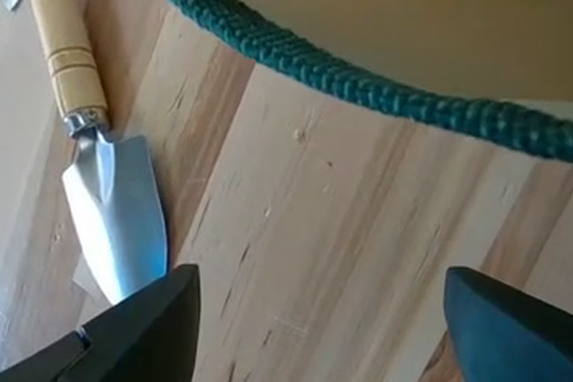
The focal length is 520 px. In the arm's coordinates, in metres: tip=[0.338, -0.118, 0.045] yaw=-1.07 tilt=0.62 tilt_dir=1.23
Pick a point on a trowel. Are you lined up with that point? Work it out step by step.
Trowel: pixel (83, 115)
Spot straight below the gripper: (373, 279)
Gap right in the image: about -0.104 m
Gap up in the image: about 0.059 m
Image right, in the arm's axes = (cos(yaw), sin(yaw)) = (cos(-1.07), sin(-1.07)) = (0.480, -0.877)
Image up, in the arm's axes = (-sin(yaw), cos(yaw)) = (0.877, 0.480)
Move = gap right * image right + gap up * image up = -0.104 * (0.480, -0.877) + 0.059 * (0.877, 0.480) = (0.002, 0.120) m
Target = tip + move = (0.338, -0.118) + (0.002, 0.120) = (0.340, 0.002) m
Distance to move = sqrt(0.002^2 + 0.120^2) = 0.120 m
Lined up (within 0.02 m)? 0.120 >= 0.02, so no
